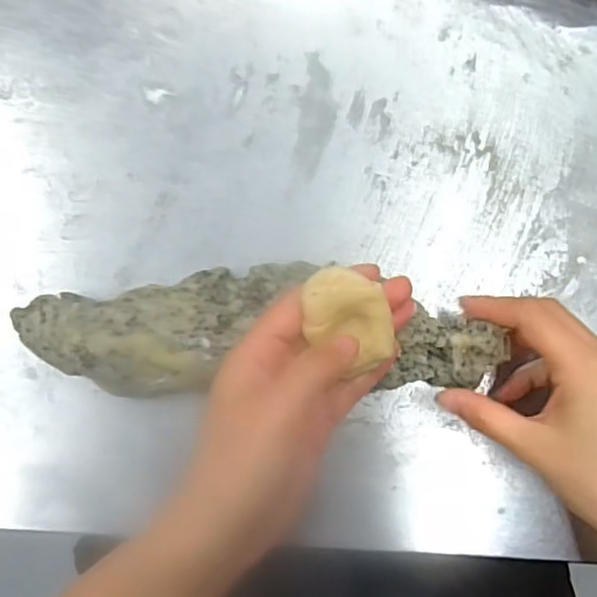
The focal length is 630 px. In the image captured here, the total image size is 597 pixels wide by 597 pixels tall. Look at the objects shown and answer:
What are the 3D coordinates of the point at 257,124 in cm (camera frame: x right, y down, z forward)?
(-2.0, -9.7, 37.7)

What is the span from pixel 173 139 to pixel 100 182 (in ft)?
0.15

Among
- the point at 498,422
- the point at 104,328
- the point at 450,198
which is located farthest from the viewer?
the point at 450,198

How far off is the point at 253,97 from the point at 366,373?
0.577 ft

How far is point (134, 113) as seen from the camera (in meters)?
0.38

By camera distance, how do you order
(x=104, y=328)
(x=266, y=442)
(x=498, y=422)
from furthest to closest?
1. (x=104, y=328)
2. (x=498, y=422)
3. (x=266, y=442)

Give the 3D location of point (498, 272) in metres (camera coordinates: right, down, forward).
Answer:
(0.119, -0.015, 0.360)

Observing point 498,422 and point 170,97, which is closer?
point 498,422

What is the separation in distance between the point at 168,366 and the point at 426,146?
19.1 cm

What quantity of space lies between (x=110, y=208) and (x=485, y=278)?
21.5 centimetres

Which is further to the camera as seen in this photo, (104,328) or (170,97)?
(170,97)

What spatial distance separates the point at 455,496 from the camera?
0.35m

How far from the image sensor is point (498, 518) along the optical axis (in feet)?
1.12

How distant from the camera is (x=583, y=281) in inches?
13.97

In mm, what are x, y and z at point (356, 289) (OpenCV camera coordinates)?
(28, -3, 292)

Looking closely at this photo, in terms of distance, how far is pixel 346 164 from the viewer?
0.37 m

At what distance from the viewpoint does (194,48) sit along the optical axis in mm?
387

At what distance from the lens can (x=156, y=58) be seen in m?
0.39

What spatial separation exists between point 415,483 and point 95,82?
0.29 meters

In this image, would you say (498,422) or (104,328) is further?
(104,328)

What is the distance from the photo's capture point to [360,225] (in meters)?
0.37

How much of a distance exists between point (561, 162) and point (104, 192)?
263mm

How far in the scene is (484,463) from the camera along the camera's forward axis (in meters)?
0.35
